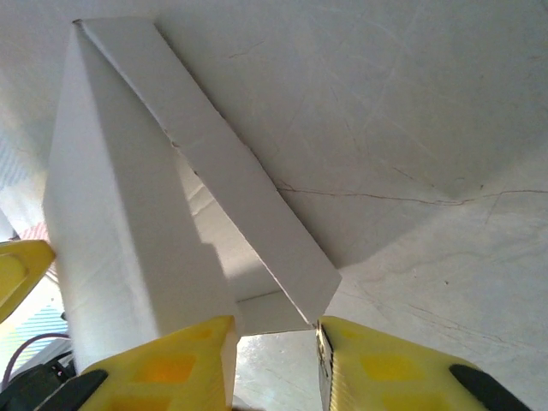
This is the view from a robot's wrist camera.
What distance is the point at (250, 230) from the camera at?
Roughly 11.3 centimetres.
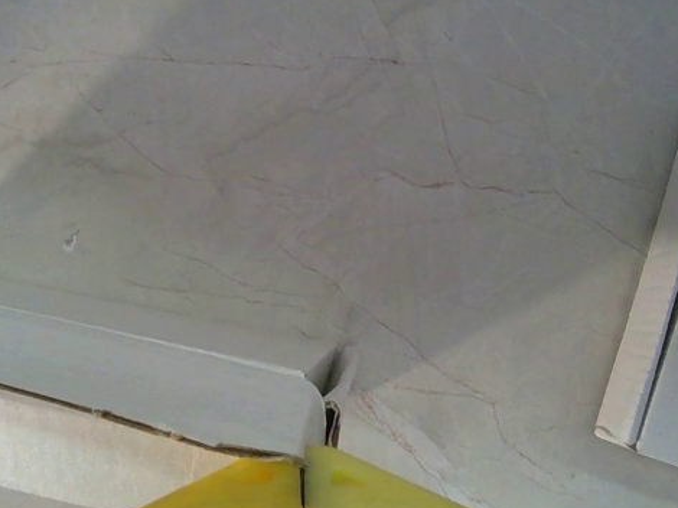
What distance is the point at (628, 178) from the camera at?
Roughly 22.9 centimetres.
